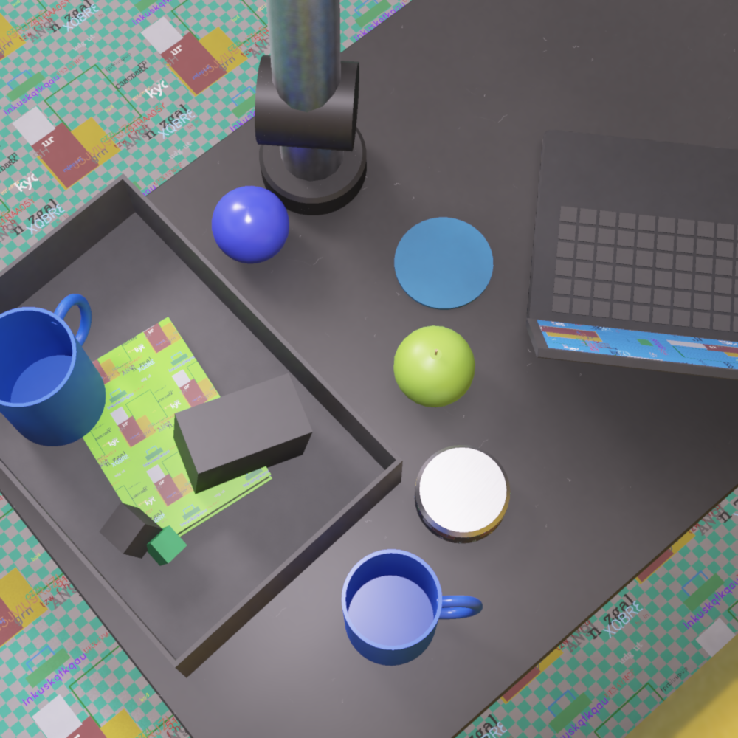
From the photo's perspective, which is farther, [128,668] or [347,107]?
[128,668]

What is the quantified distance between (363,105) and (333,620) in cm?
51.9

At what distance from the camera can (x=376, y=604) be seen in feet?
4.07

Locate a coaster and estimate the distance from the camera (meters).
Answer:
(443, 263), 1.346 meters

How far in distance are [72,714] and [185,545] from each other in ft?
2.31

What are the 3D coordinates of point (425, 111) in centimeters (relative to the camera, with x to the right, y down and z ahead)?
(5.7, -26.0, 140.5)

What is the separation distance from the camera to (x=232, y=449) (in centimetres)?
119.1

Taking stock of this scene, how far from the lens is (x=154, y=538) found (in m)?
1.22

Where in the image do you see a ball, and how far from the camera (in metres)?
[250, 224], 1.288 metres

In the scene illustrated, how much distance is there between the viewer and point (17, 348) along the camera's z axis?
4.121 ft

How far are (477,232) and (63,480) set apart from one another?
0.46m

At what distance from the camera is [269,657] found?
4.031 feet

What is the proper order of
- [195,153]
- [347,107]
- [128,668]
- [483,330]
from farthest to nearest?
[195,153]
[128,668]
[483,330]
[347,107]

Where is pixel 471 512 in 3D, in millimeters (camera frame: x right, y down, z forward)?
(91, 127, 1235)

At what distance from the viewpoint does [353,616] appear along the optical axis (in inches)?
48.66

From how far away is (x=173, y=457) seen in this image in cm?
126.9

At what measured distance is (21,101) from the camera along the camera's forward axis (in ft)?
6.97

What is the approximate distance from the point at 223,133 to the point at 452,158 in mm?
791
